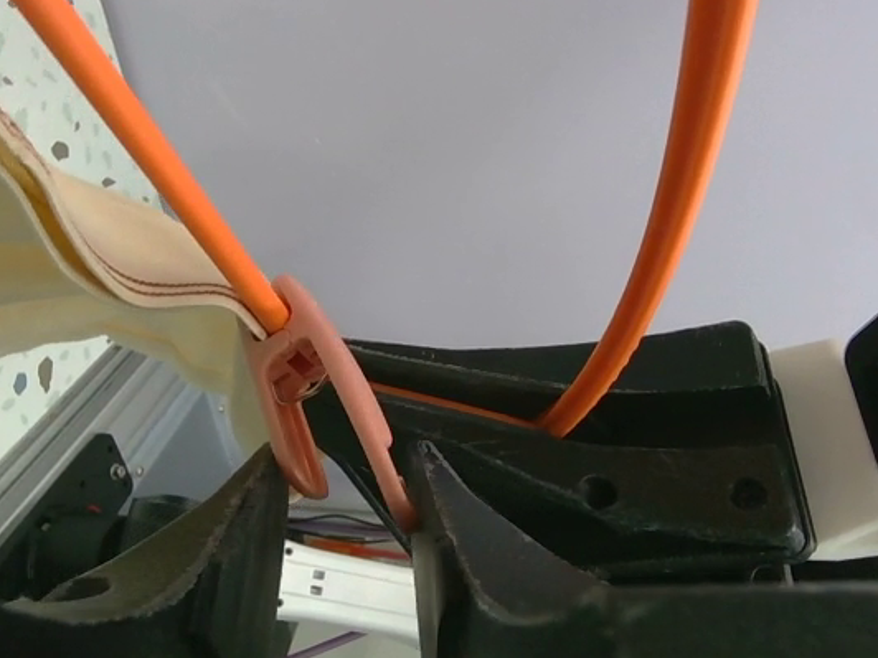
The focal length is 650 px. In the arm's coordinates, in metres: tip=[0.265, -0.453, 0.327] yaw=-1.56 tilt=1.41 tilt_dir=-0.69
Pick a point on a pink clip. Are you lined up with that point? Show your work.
Pink clip: pixel (314, 383)
Where the gripper would land, going straight down: left of the image
Gap right in the image ≈ 0.003 m
Gap up in the image ≈ 0.014 m
Image right, in the arm's axes = (cos(yaw), sin(yaw)) = (cos(-1.56), sin(-1.56)) = (0.011, -1.000)
Image up, in the arm's axes = (-sin(yaw), cos(yaw)) = (1.000, 0.011)
Move = gap right * image right + gap up * image up = 0.003 * (0.011, -1.000) + 0.014 * (1.000, 0.011) = (0.014, -0.003) m
Target = tip + move = (0.265, -0.453) + (0.014, -0.003) = (0.279, -0.456) m
Length of the move = sqrt(0.014^2 + (-0.003)^2) = 0.014 m
Lined up (within 0.02 m)? 0.014 < 0.02, so yes
